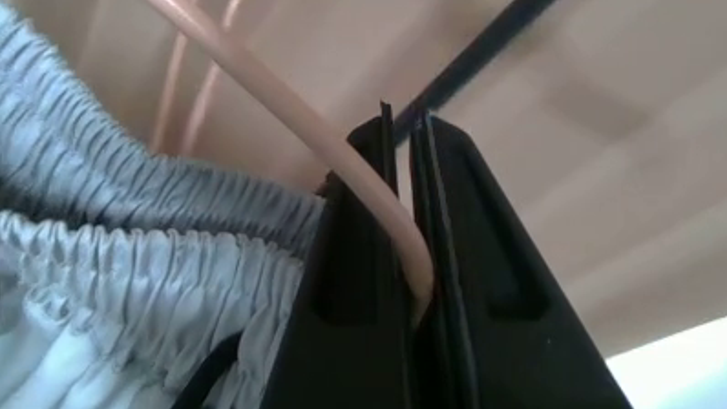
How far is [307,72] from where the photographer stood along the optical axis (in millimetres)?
717

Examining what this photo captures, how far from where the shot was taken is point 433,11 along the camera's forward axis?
0.640m

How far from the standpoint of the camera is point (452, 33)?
660 millimetres

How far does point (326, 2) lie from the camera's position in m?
0.638

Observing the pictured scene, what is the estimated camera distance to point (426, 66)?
69.6cm

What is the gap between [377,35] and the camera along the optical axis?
67.1cm
